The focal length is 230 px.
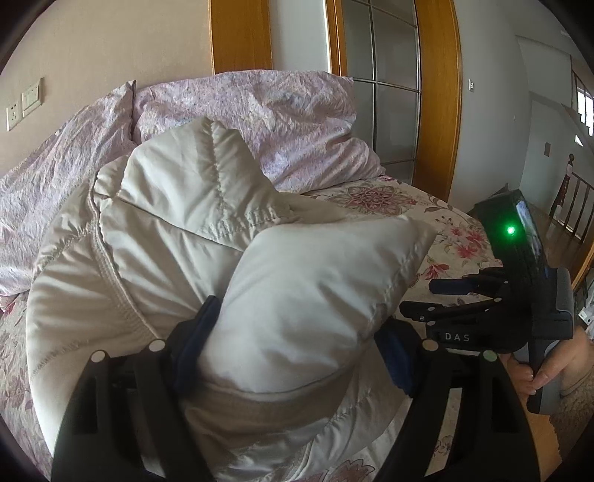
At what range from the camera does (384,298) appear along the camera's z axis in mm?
80

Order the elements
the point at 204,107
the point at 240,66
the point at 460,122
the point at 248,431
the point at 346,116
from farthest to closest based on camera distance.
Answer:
the point at 460,122 → the point at 346,116 → the point at 240,66 → the point at 204,107 → the point at 248,431

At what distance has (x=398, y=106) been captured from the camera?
3.685 ft

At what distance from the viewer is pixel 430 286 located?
0.783 feet

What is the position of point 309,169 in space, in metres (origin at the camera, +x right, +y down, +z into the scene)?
(0.030, -0.157, 0.473)

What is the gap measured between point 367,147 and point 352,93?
0.192 meters

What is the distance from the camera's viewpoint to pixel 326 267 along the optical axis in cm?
8.1

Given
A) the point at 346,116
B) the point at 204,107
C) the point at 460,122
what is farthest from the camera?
the point at 460,122

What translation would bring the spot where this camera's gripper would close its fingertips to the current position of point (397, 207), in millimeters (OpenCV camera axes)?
(210, -106, 303)

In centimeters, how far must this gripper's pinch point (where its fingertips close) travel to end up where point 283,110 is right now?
44.1

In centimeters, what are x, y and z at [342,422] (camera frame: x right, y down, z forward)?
(3.2, 12.0, 11.5)

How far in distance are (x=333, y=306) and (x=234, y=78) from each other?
0.526 m

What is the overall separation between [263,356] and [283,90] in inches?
21.30

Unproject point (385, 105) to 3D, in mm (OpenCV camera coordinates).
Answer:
(519, -789, 1076)

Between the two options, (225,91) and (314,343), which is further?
(225,91)

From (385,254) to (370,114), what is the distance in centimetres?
127.3

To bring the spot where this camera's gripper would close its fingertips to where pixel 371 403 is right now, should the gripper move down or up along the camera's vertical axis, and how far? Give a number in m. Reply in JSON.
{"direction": "down", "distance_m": 0.076}

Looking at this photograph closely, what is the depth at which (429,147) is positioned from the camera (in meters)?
1.252

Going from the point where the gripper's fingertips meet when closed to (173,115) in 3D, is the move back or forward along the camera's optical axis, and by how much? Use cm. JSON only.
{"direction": "forward", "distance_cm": 22.7}

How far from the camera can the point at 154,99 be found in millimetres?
360

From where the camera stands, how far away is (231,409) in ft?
0.214

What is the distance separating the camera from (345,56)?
55.3 centimetres

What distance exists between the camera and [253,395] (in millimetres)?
69

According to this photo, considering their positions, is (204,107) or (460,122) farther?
(460,122)

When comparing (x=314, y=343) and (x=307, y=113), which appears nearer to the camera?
(x=314, y=343)

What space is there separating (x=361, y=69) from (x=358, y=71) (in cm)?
2.9

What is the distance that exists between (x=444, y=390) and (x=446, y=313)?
0.131 metres
